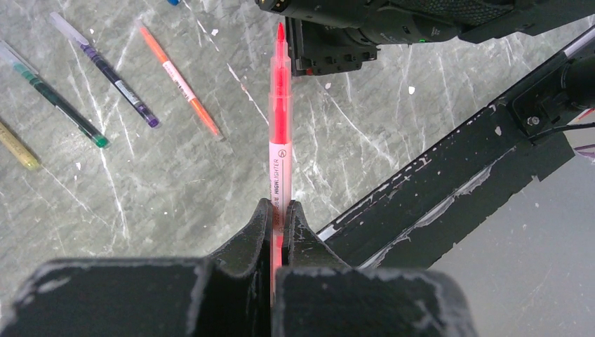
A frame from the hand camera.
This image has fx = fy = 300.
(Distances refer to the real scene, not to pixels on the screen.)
Please estimate how far pixel x=332, y=196 lies from pixel x=132, y=57.
roughly 27.1 cm
Give the depth of pixel x=130, y=83 relative to the camera.
roughly 32.6 cm
Tell me the distance from the camera to pixel x=325, y=123.
roughly 35.8 cm
Say how far pixel x=233, y=169 is from pixel x=99, y=233.
roughly 15.5 cm
